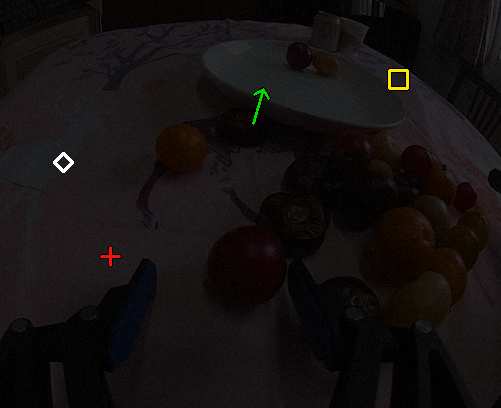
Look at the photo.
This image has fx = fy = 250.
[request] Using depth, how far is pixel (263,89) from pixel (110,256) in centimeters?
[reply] 24.0
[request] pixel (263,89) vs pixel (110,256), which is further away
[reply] pixel (263,89)
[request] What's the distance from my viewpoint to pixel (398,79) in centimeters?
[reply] 41.3
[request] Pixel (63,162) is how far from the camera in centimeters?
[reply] 17.1
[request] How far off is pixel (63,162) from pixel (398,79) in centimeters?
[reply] 57.5
